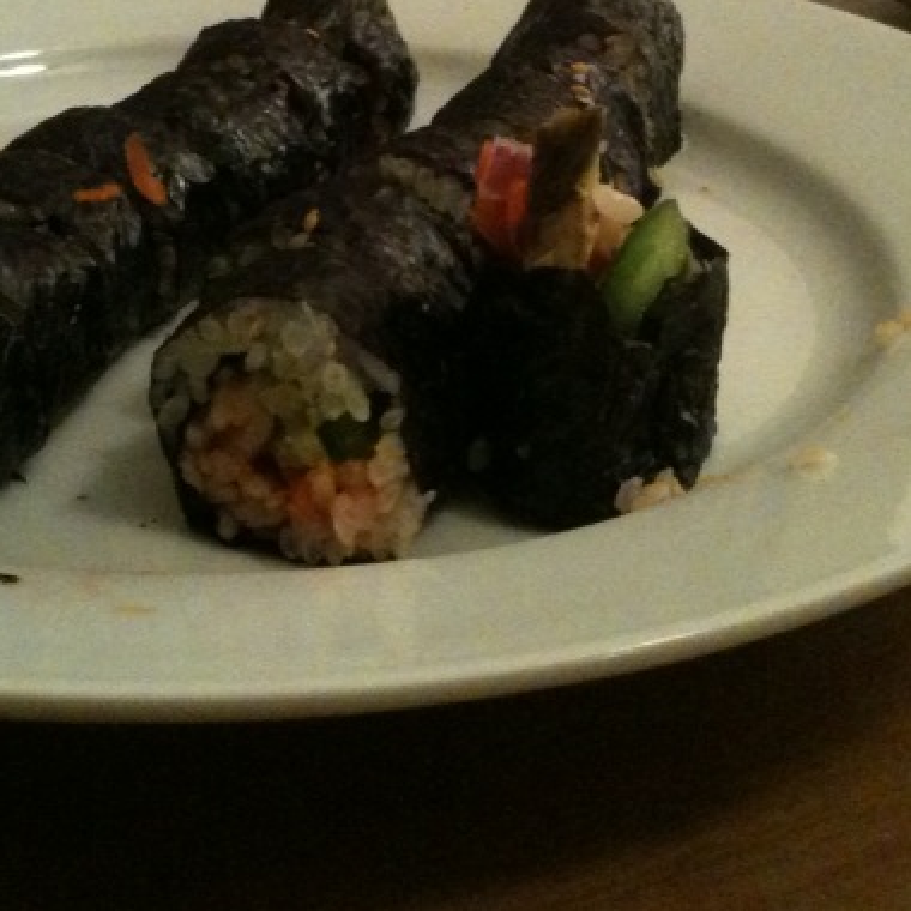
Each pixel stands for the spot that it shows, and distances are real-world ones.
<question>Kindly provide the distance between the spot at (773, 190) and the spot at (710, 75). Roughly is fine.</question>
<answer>Roughly 41 millimeters in a straight line.</answer>
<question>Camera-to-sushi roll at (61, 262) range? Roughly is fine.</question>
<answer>Approximately 401 millimeters.</answer>
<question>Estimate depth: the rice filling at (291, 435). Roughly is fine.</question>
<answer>It's about 373 millimeters away.</answer>
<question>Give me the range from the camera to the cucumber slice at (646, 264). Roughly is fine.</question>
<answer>Estimated at 372 millimeters.</answer>
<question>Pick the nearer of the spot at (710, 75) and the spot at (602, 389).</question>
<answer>It's the spot at (602, 389).</answer>
